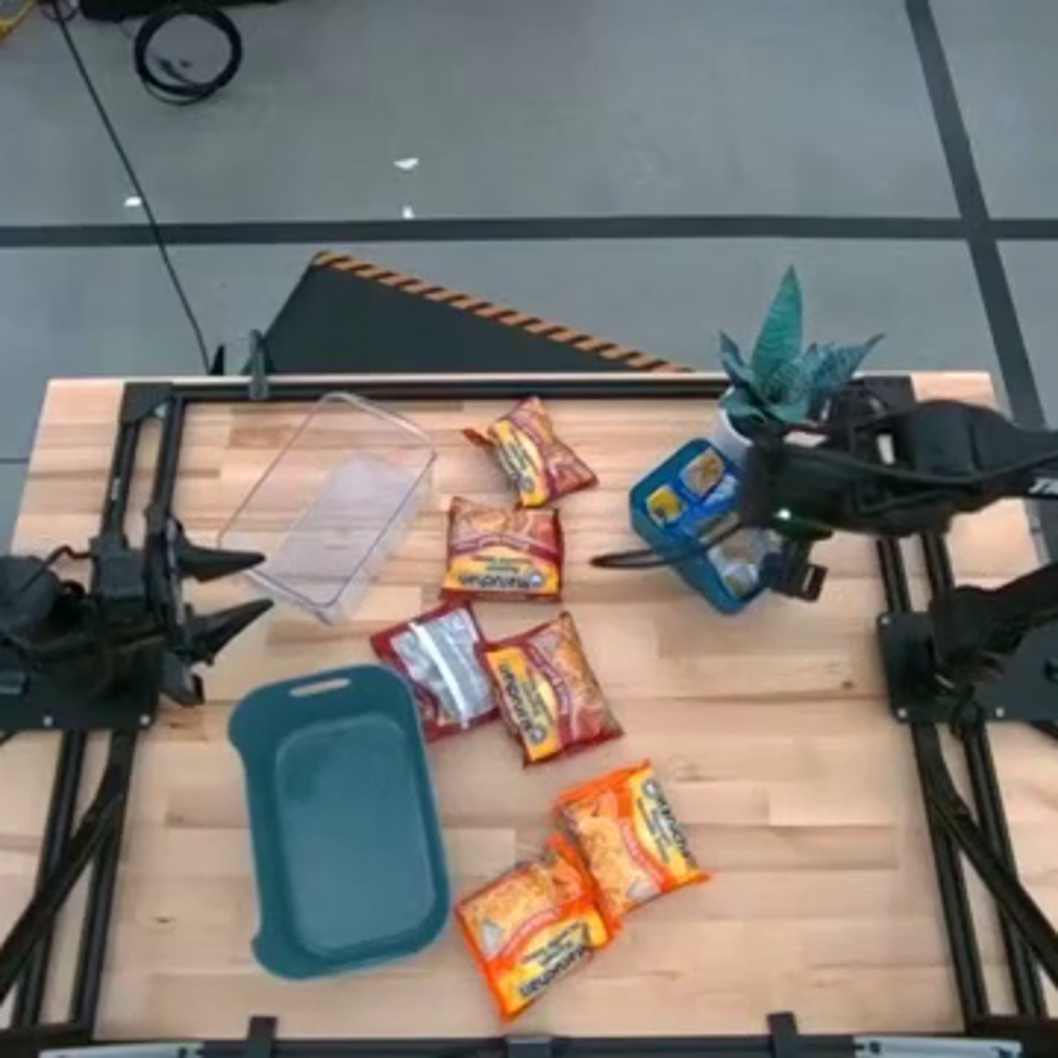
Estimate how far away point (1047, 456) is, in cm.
64.0
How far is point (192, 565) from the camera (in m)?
0.83
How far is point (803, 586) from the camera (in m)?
0.80
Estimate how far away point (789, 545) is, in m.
0.81
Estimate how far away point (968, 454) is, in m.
0.63
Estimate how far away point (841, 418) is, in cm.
79.5
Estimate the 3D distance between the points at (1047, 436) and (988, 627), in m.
0.29
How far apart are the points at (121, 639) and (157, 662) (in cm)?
5.2
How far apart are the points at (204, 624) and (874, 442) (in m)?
0.56
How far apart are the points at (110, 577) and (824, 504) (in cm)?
55.4
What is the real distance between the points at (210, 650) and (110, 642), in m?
0.08
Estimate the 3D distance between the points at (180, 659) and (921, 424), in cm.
59.5
